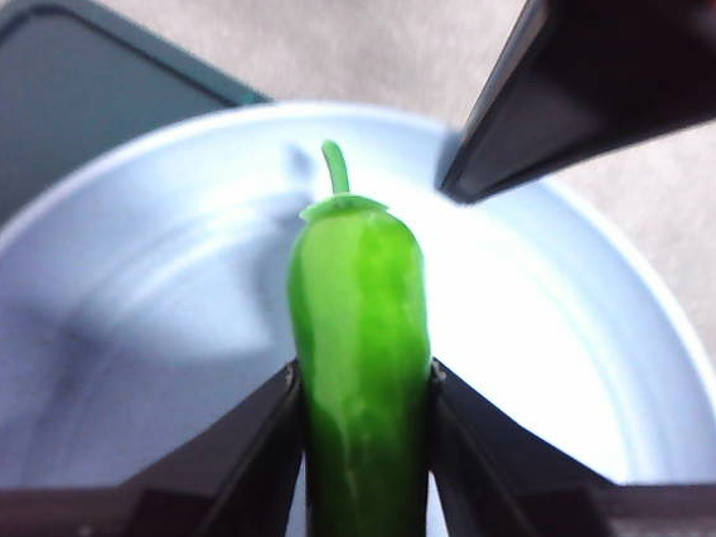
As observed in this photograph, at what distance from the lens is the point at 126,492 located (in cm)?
5.8

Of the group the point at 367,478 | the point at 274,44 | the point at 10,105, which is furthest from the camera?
the point at 274,44

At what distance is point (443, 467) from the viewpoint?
0.364 ft

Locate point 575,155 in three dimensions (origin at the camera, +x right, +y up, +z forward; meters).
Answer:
(0.046, 0.024, 0.120)

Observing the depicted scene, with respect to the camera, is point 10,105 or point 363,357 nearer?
point 363,357

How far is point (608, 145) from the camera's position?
11.0cm

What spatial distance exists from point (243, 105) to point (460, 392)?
198 mm

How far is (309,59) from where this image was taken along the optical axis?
0.936 ft

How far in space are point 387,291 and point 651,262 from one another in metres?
0.199

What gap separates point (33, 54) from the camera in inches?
10.53

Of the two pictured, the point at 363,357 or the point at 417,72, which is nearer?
the point at 363,357

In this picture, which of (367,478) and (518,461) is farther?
(367,478)

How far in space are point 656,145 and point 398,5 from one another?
15.2cm

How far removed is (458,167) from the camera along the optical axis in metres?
0.166

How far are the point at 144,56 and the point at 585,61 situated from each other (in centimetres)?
23.5

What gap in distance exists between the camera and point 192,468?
0.276 feet

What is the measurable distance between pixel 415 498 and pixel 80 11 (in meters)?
0.277

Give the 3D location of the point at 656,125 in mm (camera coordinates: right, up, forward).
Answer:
(51, 24, 97)

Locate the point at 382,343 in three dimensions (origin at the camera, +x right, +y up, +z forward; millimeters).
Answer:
(5, -14, 110)

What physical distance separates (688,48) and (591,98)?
2.2cm

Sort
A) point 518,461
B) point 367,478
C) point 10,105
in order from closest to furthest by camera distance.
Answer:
1. point 518,461
2. point 367,478
3. point 10,105

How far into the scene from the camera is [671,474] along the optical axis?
22.3cm

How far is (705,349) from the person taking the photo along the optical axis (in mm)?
251
